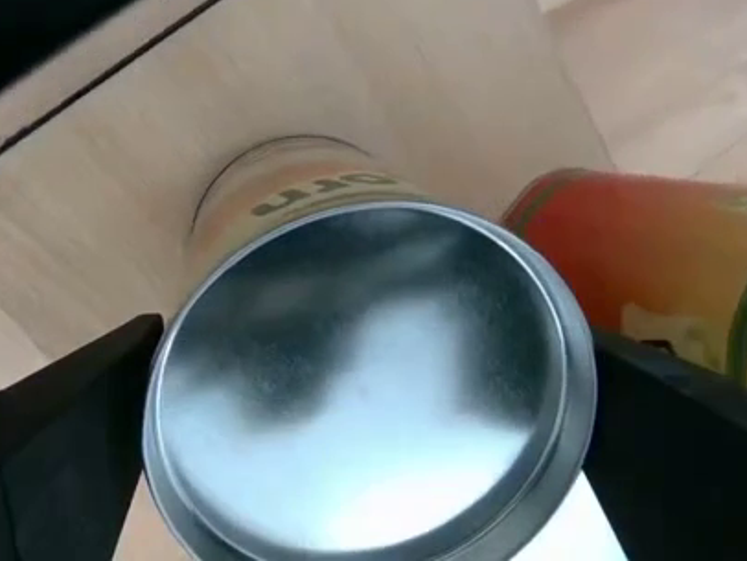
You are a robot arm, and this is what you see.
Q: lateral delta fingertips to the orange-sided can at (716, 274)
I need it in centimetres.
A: 9.0 right
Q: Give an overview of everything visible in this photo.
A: A shiny metal-ended can fills the middle of the view, held between two dark gripper fingers, with part of its printed label visible behind the rim. To the right is part of a red, orange and yellow object with some green on it. Behind them is a pale wood-toned surface with a dark line crossing the upper left.
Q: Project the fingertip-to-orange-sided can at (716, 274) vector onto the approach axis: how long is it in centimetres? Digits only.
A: 3.6
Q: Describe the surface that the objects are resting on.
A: The objects are on a pale, light wood-toned surface.
